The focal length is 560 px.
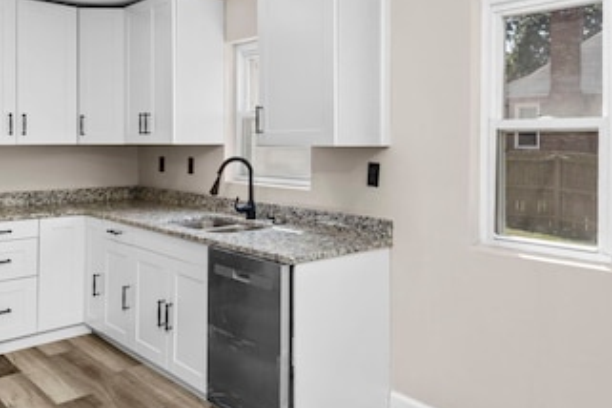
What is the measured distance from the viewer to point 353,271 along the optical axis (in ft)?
8.52

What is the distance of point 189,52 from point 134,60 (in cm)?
53

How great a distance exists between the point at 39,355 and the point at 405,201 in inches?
101

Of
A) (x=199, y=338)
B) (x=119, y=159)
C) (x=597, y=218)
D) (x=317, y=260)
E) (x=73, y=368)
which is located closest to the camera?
(x=597, y=218)

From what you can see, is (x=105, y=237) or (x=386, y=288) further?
(x=105, y=237)

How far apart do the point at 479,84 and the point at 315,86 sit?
0.76m

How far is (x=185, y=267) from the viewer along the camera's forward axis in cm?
308

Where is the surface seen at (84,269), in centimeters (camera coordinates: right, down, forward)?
(-145, 42, 417)

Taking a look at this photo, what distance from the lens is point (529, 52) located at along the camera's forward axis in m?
2.23

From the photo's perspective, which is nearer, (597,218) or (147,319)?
(597,218)

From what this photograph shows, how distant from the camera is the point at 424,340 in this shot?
263cm

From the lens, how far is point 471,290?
2407 mm

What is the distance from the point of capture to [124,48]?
4254mm

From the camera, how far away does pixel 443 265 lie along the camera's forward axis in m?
2.52

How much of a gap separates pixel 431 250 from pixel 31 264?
8.88ft

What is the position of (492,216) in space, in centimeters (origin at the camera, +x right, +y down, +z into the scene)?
(83, 5, 241)

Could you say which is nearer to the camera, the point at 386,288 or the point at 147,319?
the point at 386,288

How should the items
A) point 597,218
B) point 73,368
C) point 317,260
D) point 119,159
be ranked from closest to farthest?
point 597,218
point 317,260
point 73,368
point 119,159

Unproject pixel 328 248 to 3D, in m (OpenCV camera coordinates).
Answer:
(0.12, 0.19, 2.53)

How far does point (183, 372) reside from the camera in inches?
125

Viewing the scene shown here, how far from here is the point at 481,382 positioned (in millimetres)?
2402

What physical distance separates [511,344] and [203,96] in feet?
8.52

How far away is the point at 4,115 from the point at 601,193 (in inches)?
148
